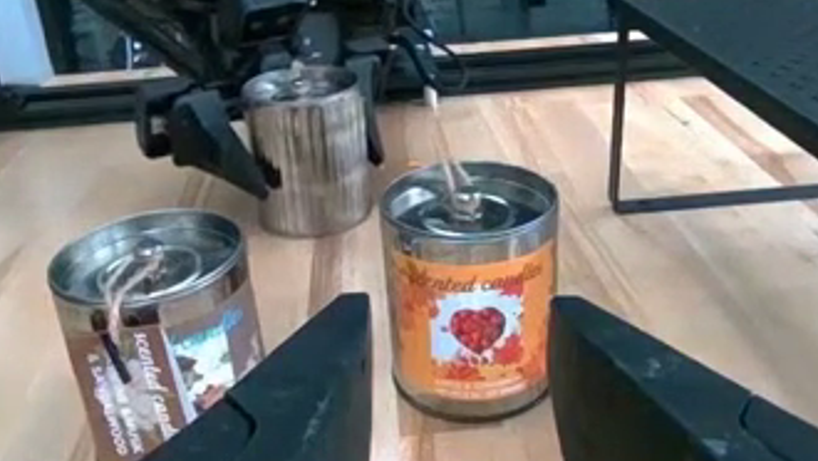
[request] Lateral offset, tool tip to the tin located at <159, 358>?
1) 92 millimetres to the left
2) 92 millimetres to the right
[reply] 1
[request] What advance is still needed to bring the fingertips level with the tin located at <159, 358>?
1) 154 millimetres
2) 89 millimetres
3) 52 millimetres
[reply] 1
